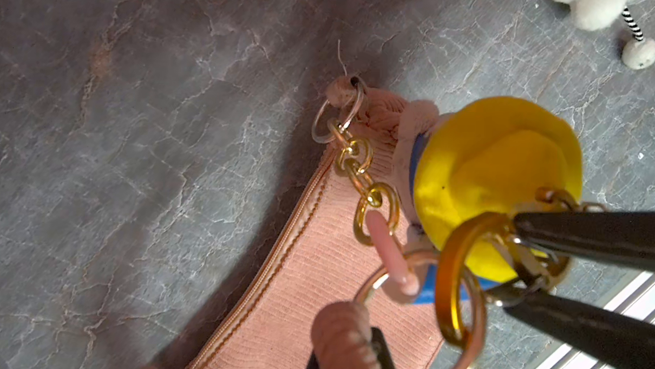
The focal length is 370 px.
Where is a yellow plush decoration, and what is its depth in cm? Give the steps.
Pixel: (503, 150)
Endpoints: (414, 189), (575, 135)
Apparent size = sqrt((575 - 414)^2 + (189 - 135)^2) = 170 px
Real size ≈ 5.3 cm
Depth = focal length * real size / apparent size = 370 * 5.3 / 170 = 11.5 cm
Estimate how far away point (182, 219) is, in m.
0.225
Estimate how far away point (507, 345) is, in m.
0.292
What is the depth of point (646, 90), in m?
0.284
